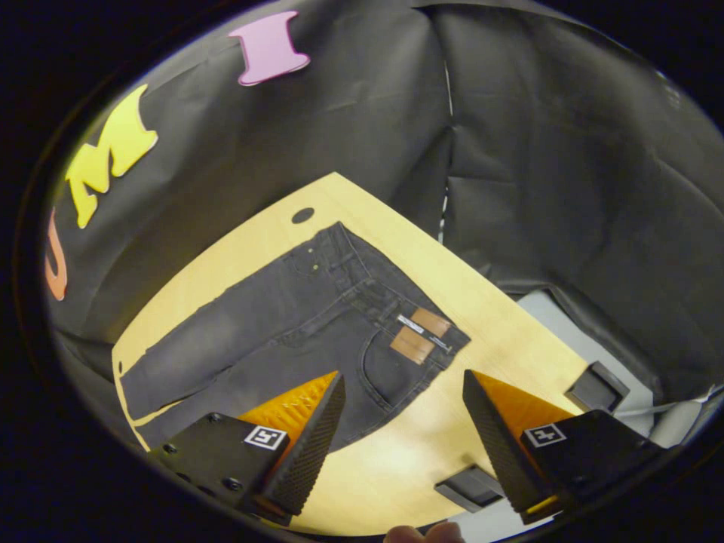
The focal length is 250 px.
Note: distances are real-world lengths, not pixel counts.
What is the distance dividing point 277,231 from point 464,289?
391mm

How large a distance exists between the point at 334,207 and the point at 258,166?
253 mm

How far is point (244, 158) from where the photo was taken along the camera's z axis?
477 mm

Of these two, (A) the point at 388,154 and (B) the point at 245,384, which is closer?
(B) the point at 245,384

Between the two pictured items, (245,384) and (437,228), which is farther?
(437,228)

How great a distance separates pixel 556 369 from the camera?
0.571 ft

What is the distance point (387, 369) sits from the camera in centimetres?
23.1

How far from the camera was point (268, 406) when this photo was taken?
9.3cm

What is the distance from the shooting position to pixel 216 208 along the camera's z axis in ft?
1.724

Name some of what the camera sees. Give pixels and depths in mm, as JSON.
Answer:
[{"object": "waist", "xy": [401, 302], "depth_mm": 280}, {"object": "wooden table", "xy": [401, 452], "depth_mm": 168}]

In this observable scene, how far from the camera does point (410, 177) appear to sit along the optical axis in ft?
2.470

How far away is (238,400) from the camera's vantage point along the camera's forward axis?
238 mm

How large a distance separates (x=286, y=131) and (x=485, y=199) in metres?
0.739

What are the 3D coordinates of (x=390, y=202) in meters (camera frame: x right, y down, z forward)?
(0.091, -0.269, 0.796)

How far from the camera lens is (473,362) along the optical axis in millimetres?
214

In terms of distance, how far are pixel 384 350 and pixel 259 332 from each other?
0.590 ft

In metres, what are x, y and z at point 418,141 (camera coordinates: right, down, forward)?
(0.161, -0.470, 0.650)

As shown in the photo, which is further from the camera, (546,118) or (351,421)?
(546,118)
